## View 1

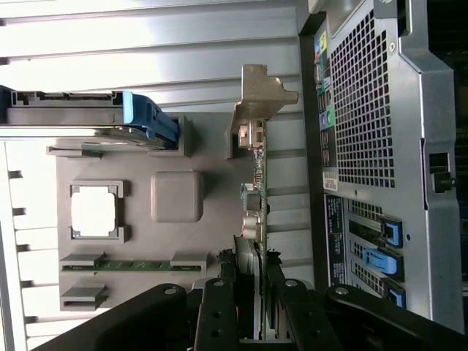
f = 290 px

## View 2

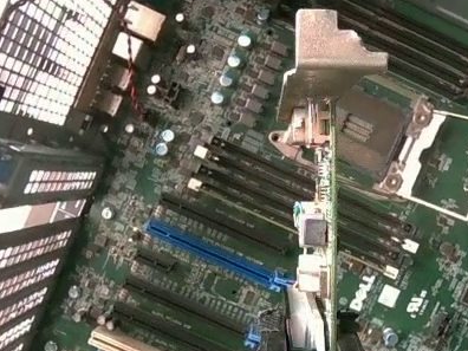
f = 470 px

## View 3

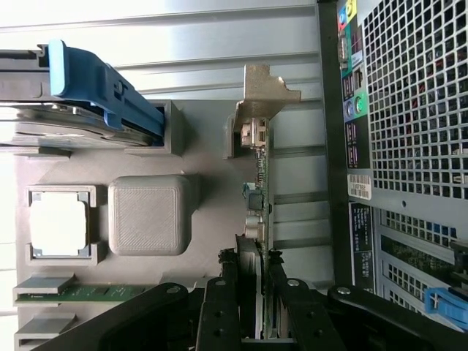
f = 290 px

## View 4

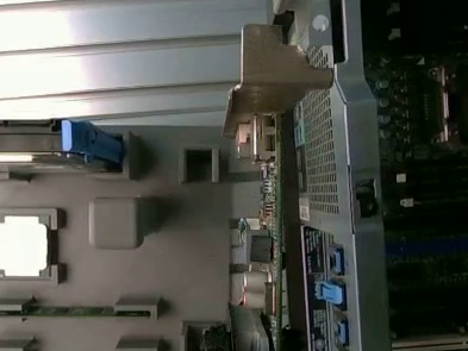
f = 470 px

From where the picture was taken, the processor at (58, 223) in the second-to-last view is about 0.226 m away.
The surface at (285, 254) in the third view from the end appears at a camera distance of 0.311 m.
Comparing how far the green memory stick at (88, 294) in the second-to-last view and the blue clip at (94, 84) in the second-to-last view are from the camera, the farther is the green memory stick.
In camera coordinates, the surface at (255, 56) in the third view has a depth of 0.244 m.
